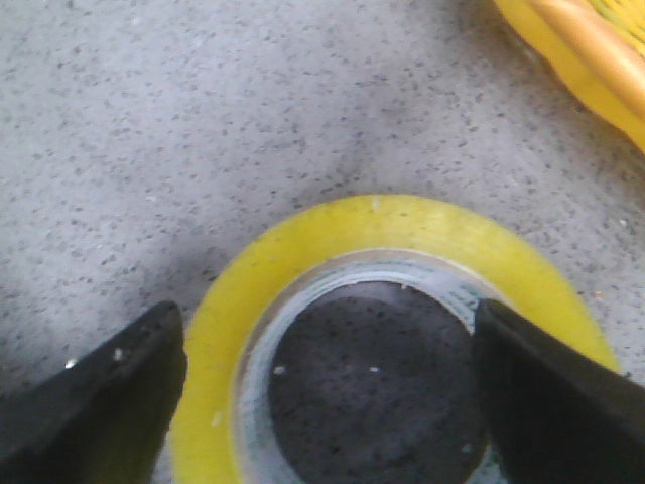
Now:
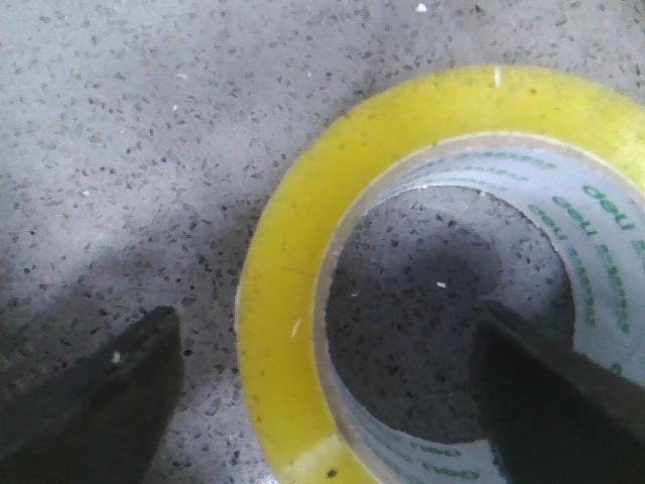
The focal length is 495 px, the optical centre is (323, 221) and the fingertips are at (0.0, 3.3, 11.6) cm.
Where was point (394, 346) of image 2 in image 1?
[334, 428]
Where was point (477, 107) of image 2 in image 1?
[360, 228]
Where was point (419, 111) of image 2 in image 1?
[315, 233]
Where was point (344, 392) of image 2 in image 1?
[283, 473]
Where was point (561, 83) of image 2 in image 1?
[426, 206]
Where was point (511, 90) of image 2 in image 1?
[386, 214]
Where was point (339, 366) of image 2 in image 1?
[286, 448]
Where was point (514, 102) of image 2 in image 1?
[389, 224]
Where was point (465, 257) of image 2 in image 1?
[393, 344]
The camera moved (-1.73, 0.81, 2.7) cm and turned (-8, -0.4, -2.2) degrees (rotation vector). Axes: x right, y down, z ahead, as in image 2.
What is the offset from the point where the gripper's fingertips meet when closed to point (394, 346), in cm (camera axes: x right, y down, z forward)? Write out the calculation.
Match in image 1: (334, 428)
Lens distortion: small
Corrected for the turn = (334, 428) rotated by (8, 0.4, 2.2) degrees = (331, 351)
Disparity in x = 331 - 394 = -63 px
Pixels from centre = 331 - 323 = 8 px
Depth = (focal length × move right - pixels from centre × move ahead) / disparity = (495 × (-1.73) - 8 × 2.7) / (-63) = (-856.35 - 21.6) / (-63) = -877.95 / (-63) = 13.9 cm
Right of the camera = (x - centre x) × depth / focal length = (394 - 323) × 13.9 / 495 = 2.0 cm
Down from the camera = (y - centre y) × depth / focal length = (346 - 221) × 13.9 / 495 = 3.5 cm
From the fingertips = (right, down, depth) - fingertips = (2.0, 3.5, 13.9) - (0.0, 3.3, 11.6) = (2.0, 0.2, 2.3) cm
Is that point where the fingertips would close? no
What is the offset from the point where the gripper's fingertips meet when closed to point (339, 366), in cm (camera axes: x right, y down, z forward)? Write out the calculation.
Match in image 1: (286, 448)
Lens distortion: small
Corrected for the turn = (286, 448) rotated by (8, 0.4, 2.2) degrees = (284, 367)
Disparity in x = 284 - 339 = -55 px
Pixels from centre = 284 - 323 = -39 px
Depth = (focal length × move right - pixels from centre × move ahead) / disparity = (495 × (-1.73) - (-39) × 2.7) / (-55) = (-856.35 - (-105.3)) / (-55) = -751.05 / (-55) = 13.7 cm
Right of the camera = (x - centre x) × depth / focal length = (339 - 323) × 13.7 / 495 = 0.4 cm
Down from the camera = (y - centre y) × depth / focal length = (366 - 221) × 13.7 / 495 = 4.0 cm
From the fingertips = (right, down, depth) - fingertips = (0.4, 4.0, 13.7) - (0.0, 3.3, 11.6) = (0.4, 0.7, 2.1) cm
Is that point where the fingertips would close? no
